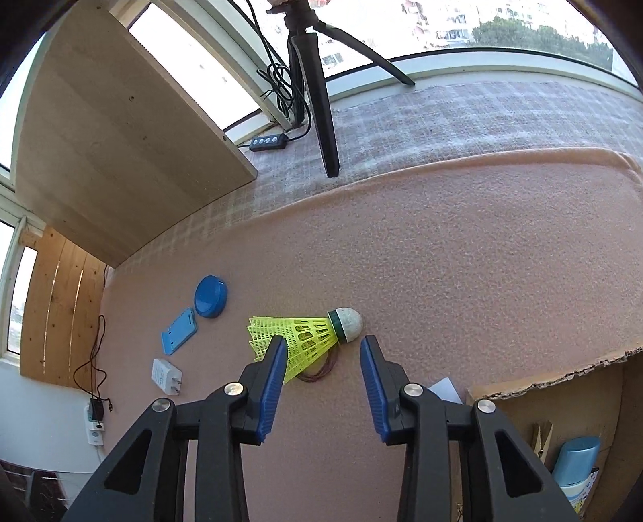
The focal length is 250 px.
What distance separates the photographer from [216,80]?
0.847 ft

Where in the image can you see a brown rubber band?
[317, 371]

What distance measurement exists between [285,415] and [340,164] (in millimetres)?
257

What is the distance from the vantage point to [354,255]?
0.209 metres

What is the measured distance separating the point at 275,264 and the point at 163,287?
0.232 meters

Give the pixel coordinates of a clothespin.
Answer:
(540, 435)

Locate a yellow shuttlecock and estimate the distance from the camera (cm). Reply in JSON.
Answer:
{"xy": [305, 333], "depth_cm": 16.7}

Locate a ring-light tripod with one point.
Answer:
(317, 100)

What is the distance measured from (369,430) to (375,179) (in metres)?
0.220

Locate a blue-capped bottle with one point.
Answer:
(577,461)

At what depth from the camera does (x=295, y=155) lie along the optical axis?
0.948 feet

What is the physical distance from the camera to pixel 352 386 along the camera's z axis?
177mm

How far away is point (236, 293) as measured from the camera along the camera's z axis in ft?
0.847

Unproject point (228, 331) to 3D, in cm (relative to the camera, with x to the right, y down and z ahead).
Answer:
(-10.1, 5.8, 24.8)

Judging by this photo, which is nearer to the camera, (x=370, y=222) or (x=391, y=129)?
(x=370, y=222)

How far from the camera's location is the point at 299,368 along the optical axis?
0.170 metres

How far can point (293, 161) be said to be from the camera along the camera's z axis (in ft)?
0.937

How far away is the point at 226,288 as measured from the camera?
0.264 m

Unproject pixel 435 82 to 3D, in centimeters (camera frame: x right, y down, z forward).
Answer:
(15.2, -26.5, 23.1)

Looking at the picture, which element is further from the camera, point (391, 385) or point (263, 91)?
point (263, 91)

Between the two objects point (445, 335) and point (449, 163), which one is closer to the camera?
point (445, 335)

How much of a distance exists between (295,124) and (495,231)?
29.3 centimetres
